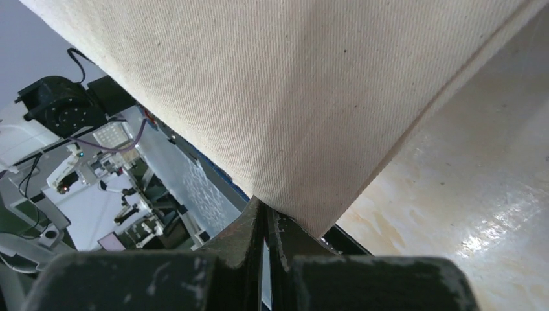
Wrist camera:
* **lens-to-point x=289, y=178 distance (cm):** 12.9
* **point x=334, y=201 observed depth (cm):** 12.8
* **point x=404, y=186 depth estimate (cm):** 15.5
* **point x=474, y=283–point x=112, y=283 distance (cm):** 18.9
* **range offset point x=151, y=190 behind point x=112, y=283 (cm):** 315.5
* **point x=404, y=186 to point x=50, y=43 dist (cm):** 80.6
